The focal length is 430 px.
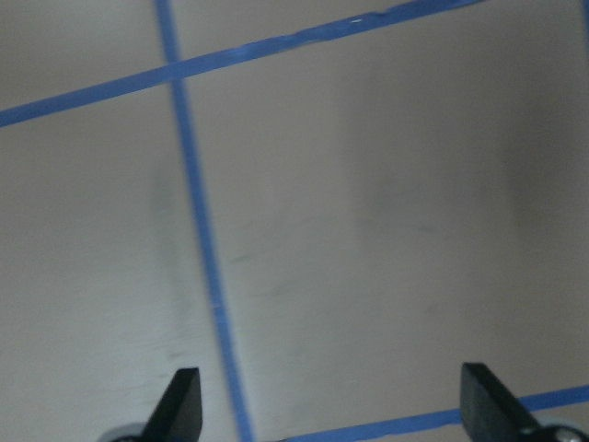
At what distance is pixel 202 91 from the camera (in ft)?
0.832

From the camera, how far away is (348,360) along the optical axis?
0.857 feet

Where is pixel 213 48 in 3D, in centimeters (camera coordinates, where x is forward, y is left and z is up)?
(25.1, 4.8, 10.2)

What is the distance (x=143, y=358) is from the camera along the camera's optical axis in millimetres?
272

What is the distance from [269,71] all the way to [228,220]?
0.299ft

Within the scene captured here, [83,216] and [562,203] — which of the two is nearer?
[562,203]

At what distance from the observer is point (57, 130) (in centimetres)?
26.4

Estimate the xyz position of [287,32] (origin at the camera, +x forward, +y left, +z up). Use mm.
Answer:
(246, 5, 109)

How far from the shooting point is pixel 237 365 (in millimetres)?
268

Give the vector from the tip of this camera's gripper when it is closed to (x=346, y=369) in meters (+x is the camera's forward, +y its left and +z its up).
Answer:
(0.101, -0.019, -0.032)

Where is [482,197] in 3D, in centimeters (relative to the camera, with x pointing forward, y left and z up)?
(24.6, -10.8, 1.4)

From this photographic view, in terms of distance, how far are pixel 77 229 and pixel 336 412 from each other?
198mm

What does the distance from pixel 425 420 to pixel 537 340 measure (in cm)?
8.2

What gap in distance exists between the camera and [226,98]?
253 mm

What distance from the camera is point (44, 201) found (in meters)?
0.268

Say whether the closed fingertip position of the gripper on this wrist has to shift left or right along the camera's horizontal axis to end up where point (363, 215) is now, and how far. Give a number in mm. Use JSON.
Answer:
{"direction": "right", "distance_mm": 28}

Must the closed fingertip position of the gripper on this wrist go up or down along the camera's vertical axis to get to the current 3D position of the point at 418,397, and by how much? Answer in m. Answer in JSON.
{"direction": "down", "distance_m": 0.048}

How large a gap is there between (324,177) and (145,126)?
11.2cm

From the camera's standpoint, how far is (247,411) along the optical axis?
0.270 metres

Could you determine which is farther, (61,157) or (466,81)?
(61,157)

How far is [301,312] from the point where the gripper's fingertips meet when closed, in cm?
10.1

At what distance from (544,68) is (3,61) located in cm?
32.0

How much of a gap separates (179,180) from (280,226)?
67mm

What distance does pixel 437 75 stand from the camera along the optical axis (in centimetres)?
24.1
